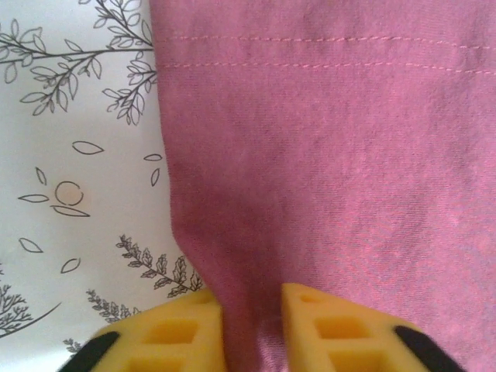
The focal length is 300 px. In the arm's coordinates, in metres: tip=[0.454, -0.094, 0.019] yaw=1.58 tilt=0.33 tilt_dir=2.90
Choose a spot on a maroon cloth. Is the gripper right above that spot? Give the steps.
Maroon cloth: pixel (332, 155)
Spot straight below the gripper: (256, 296)
Gap right in the picture ≈ 0.021 m
Gap up in the picture ≈ 0.044 m
Picture right, in the arm's axes = (cos(yaw), sin(yaw)) = (cos(1.58), sin(1.58)) = (-0.009, 1.000)
Picture up, in the arm's axes = (-sin(yaw), cos(yaw)) = (-1.000, -0.009)
Move = gap right × picture right + gap up × picture up = 0.021 × (-0.009, 1.000) + 0.044 × (-1.000, -0.009) = (-0.044, 0.021) m
New position = tip + move = (0.454, -0.094) + (-0.044, 0.021) = (0.410, -0.073) m
Distance to move = √((-0.044)² + 0.021²) = 0.049 m
Lined up (within 0.02 m)? 0.049 ≥ 0.02, so no
